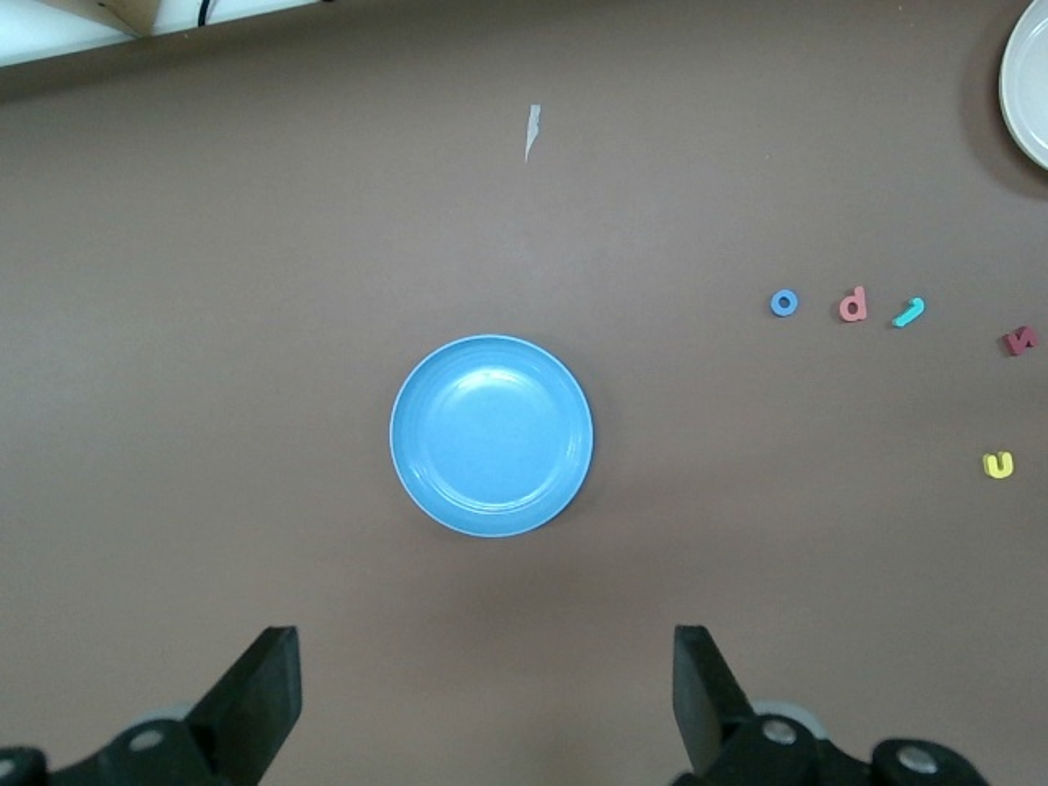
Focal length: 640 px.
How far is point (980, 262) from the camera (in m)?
0.61
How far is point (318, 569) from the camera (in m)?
0.65
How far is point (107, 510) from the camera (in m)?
0.66
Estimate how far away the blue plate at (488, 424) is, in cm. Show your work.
True span ~ 19.5 cm
Edge pixels: (390, 436), (591, 436)
Span in the image = 591 - 390 = 201 px
Depth = focal length * true span / span in the image = 640 * 19.5 / 201 = 62.1 cm
